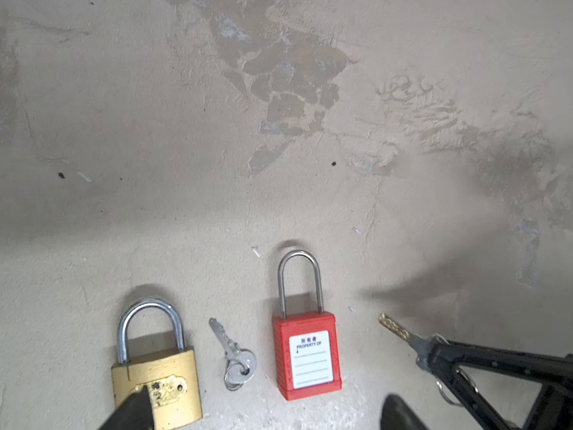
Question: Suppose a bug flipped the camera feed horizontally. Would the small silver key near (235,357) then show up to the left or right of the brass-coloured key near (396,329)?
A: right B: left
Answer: A

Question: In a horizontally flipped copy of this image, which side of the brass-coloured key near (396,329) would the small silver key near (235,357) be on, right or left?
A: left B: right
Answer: B

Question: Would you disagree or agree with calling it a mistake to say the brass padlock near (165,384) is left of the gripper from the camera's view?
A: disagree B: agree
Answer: A

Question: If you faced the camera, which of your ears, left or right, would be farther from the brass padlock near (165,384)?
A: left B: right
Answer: A

